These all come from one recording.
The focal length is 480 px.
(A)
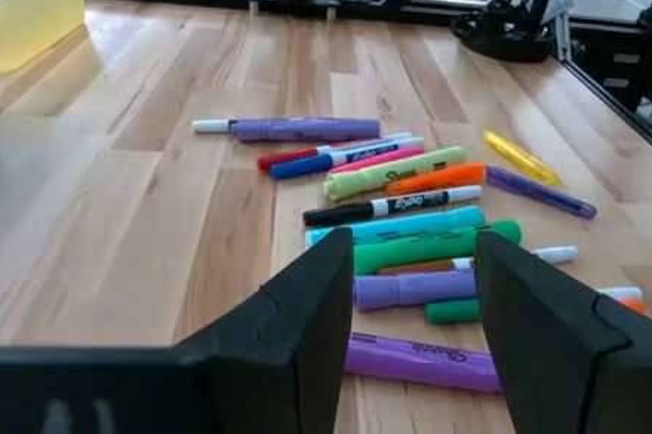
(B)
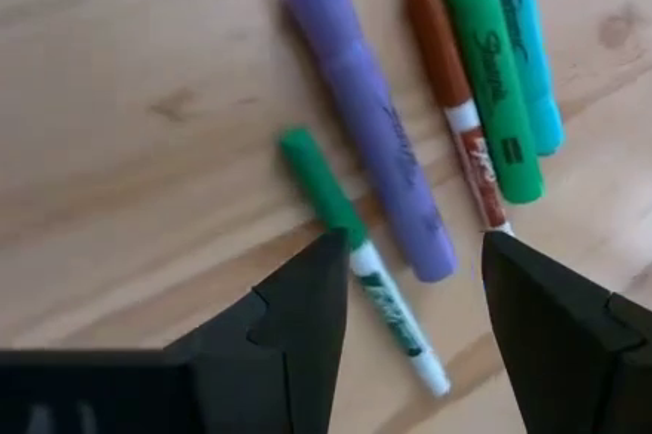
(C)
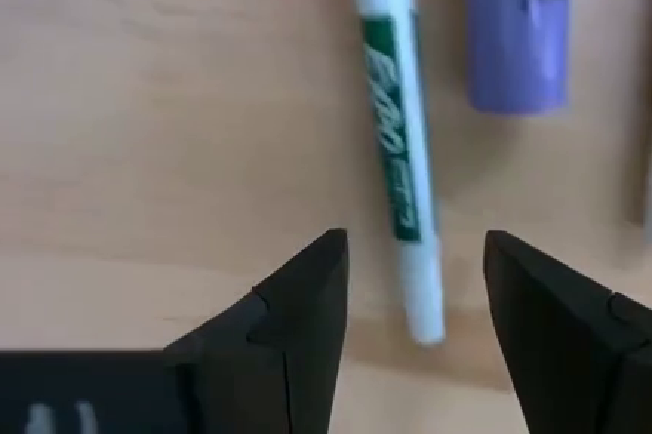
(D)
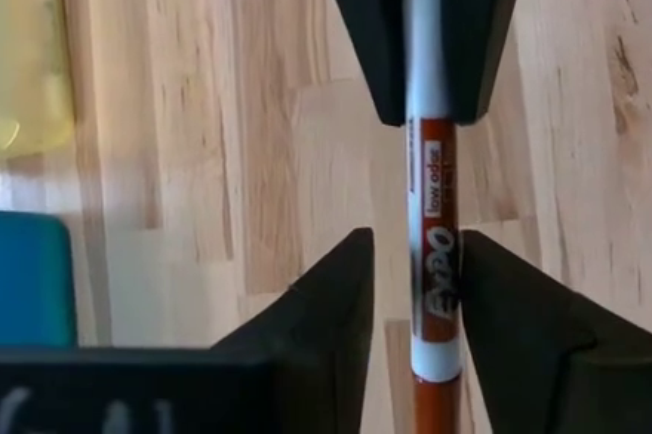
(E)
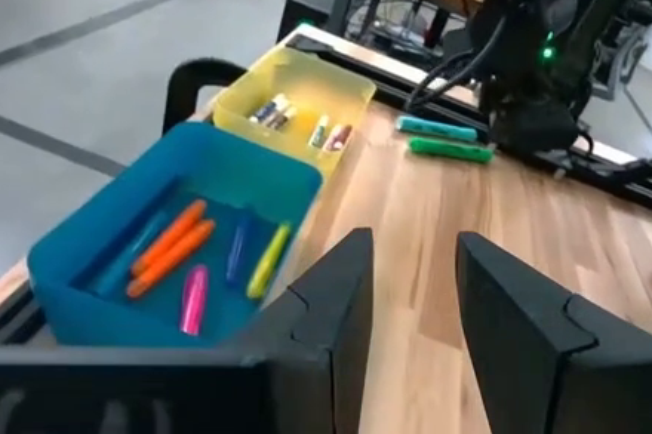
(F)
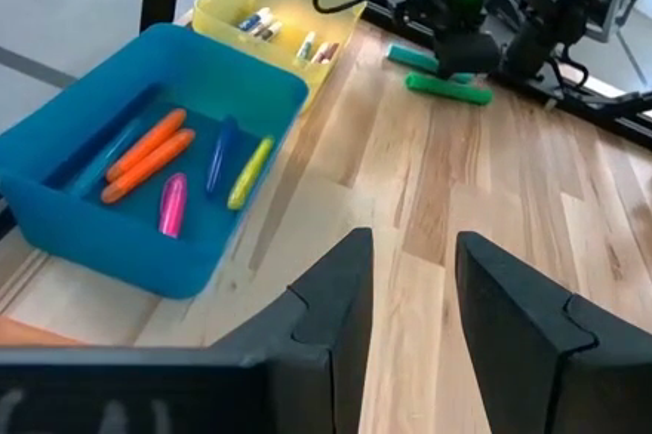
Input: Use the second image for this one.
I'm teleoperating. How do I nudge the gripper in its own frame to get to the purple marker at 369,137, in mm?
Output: left: 14 mm; up: 12 mm; forward: 56 mm
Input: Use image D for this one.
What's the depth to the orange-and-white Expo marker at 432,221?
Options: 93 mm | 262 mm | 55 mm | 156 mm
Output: 93 mm
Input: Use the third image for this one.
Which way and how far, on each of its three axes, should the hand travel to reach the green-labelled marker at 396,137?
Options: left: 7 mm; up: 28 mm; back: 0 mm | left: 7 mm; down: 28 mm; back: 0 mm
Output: left: 7 mm; up: 28 mm; back: 0 mm
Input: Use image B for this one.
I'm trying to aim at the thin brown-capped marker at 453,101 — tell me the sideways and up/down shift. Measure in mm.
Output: right: 18 mm; up: 19 mm
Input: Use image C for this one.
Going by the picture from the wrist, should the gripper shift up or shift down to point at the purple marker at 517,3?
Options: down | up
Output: up
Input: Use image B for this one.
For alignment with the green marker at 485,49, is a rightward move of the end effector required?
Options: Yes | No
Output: Yes
